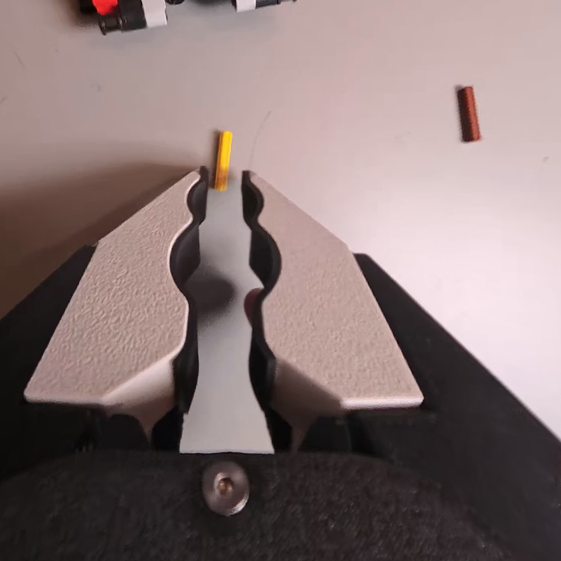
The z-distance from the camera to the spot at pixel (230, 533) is 5.1 cm.
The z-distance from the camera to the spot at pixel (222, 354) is 16.8 cm.
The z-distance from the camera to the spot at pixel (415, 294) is 18.2 cm.
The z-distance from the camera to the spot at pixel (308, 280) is 8.9 cm.
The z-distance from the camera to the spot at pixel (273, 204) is 11.1 cm.
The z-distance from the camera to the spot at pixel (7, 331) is 7.1 cm.
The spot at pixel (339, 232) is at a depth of 16.9 cm.
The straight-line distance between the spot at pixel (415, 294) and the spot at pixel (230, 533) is 14.7 cm.
